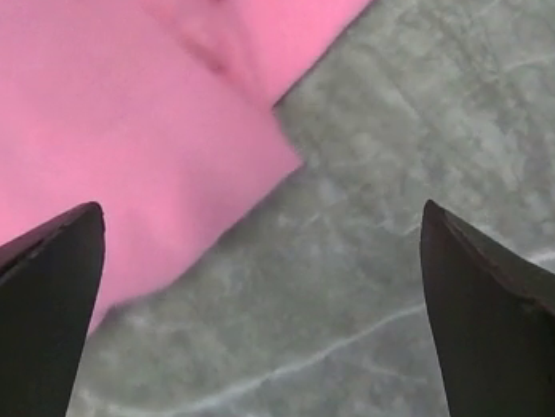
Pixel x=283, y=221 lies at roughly 23.2 centimeters from the camera.
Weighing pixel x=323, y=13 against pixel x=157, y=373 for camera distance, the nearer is pixel x=323, y=13.
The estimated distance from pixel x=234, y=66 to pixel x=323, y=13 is 3.6 centimeters.
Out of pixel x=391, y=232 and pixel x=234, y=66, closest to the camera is pixel x=234, y=66.
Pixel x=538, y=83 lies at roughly 23.4 centimeters from the camera.
